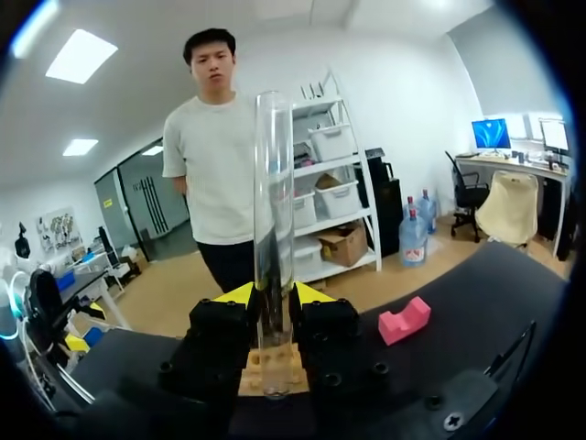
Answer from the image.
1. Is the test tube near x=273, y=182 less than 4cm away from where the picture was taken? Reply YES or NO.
NO
